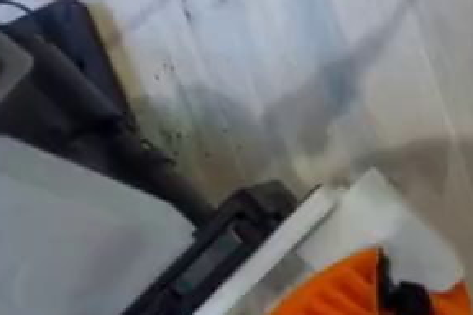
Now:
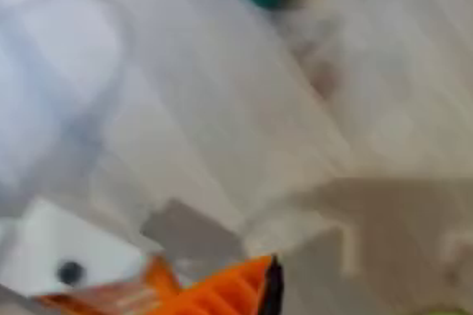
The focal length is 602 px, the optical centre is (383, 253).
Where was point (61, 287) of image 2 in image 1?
hidden
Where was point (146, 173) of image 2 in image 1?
[392, 134]
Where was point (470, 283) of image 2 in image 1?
out of view
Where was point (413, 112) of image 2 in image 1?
out of view
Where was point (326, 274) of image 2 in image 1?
out of view
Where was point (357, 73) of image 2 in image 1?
out of view
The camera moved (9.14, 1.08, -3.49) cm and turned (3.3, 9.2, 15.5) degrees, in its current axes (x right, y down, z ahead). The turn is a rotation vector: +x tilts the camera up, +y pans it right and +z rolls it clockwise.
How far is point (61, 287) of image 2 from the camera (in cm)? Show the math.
Match in image 1: hidden, so can't triangulate
Depth by eye ≈ 25.0 cm
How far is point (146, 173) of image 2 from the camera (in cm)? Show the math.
Match in image 1: (392, 134)
Lens distortion: small
Corrected for the turn = (392, 134) rotated by (-3.3, -9.2, -15.5) degrees = (268, 183)
Shift in x = 268 − 146 = 122 px
Pixels from centre = 268 − 383 = -115 px
Depth = (focal length × move right − pixels from centre × move ahead) ÷ shift = (602 × 9.14 − (-115) × (-3.49)) ÷ 122 = (5502.28 − 401.35) ÷ 122 = 5100.93 ÷ 122 = 41.8 cm
